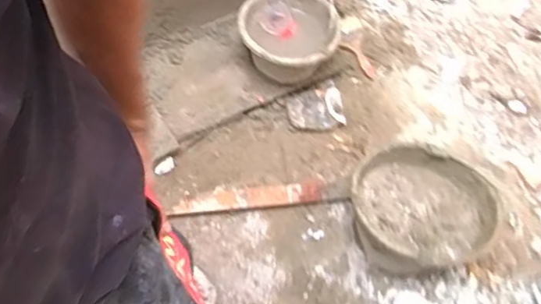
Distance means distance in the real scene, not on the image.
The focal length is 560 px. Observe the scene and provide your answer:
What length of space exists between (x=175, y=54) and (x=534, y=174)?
95.4 centimetres

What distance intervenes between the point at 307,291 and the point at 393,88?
0.592m

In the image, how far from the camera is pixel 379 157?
51.51 inches

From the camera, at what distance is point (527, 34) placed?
5.559 feet

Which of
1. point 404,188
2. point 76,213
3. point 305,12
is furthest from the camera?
point 305,12

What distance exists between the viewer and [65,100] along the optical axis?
12.92 inches

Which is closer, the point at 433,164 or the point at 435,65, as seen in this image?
the point at 433,164

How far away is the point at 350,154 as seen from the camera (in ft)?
4.801

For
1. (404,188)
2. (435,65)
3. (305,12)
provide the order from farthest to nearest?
(435,65) > (305,12) > (404,188)

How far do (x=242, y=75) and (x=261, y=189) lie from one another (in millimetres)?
314

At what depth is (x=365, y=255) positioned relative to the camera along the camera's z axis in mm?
1342

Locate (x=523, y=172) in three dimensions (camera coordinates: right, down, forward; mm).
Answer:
(616, 48, 1475)

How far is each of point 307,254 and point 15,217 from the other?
1077 mm

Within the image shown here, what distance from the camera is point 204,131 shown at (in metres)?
1.408

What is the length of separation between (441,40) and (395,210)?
644 millimetres

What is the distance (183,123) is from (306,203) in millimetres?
364

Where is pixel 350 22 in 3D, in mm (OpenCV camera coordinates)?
(222, -368, 1608)

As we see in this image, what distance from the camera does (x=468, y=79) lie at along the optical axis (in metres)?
1.610

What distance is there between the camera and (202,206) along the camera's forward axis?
4.363 ft

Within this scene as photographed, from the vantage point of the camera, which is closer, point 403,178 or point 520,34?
point 403,178

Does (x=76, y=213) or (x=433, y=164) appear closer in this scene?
(x=76, y=213)

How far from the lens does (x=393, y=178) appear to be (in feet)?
4.253

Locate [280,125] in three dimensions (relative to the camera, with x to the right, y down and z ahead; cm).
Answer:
(2.3, -7.0, 147.4)
